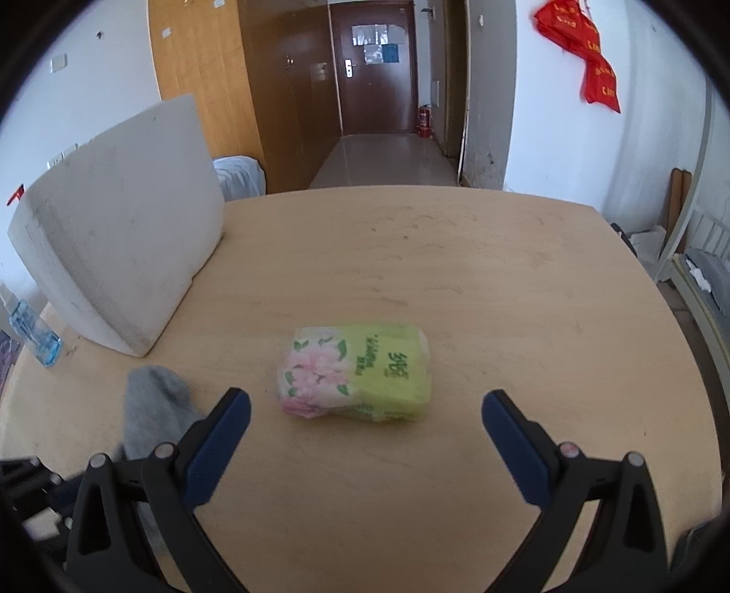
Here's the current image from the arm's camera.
What's the spatial distance between the surface at (x=495, y=387) and the surface at (x=444, y=154), in inches? Number only.

114.8

How far does the surface at (x=441, y=103) sit from the surface at (x=465, y=140), in inches? Number only.

38.8

If I'm looking through this camera, how far away is the surface at (x=315, y=280), in inches? Number only.

8.1

